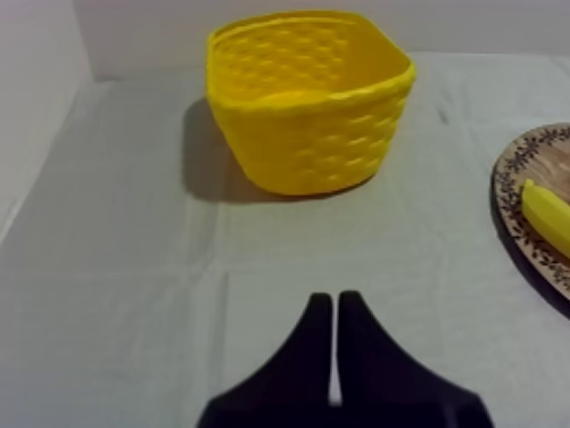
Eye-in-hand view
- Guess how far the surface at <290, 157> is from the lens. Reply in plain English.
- The camera sees the surface at <290, 157> at a depth of 38.0 centimeters.
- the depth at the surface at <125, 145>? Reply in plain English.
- The range from the camera to the surface at <125, 145> is 52.5 centimeters.
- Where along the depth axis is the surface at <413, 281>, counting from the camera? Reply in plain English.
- The distance from the camera to the surface at <413, 281> is 34.1 centimeters.
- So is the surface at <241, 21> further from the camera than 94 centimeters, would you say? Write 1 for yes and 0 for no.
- 0
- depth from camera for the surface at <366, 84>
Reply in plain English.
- From the viewpoint of this photo, the surface at <366, 84> is 47.4 centimeters away.
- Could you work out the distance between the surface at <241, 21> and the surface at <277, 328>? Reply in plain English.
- Measured point to point, the surface at <241, 21> and the surface at <277, 328> are 36.3 centimeters apart.
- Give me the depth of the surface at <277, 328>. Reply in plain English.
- Relative to the camera, the surface at <277, 328> sits at a depth of 32.3 centimeters.
